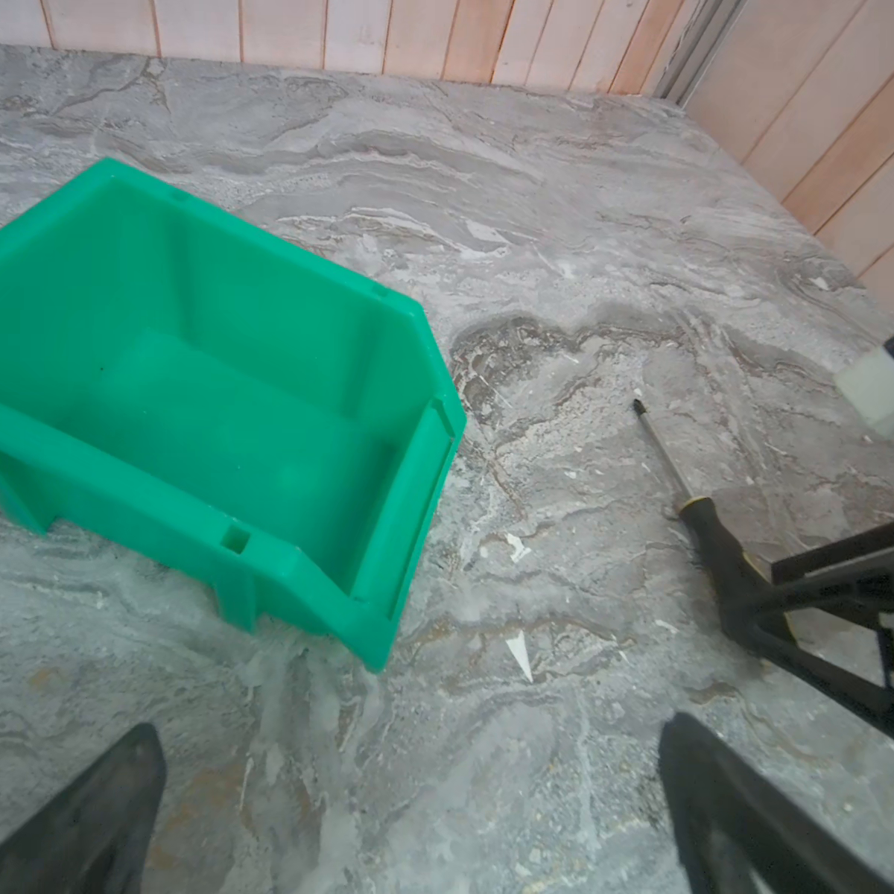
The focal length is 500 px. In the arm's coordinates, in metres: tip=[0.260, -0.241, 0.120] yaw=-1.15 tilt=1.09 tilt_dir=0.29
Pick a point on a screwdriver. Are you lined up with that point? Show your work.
Screwdriver: at (735, 579)
Going straight down, the gripper lands at: (342, 779)
Offset right in the image: about 0.191 m
Offset up in the image: about 0.082 m
Image right, in the arm's axes = (cos(yaw), sin(yaw)) = (cos(-1.15), sin(-1.15)) = (0.408, -0.913)
Image up, in the arm's axes = (-sin(yaw), cos(yaw)) = (0.913, 0.408)
Move = offset right * image right + offset up * image up = 0.191 * (0.408, -0.913) + 0.082 * (0.913, 0.408) = (0.153, -0.141) m
New position = tip + move = (0.260, -0.241) + (0.153, -0.141) = (0.413, -0.382) m
Length of the move = sqrt(0.153^2 + (-0.141)^2) = 0.208 m
Lined up (within 0.02 m)? 0.208 >= 0.02, so no
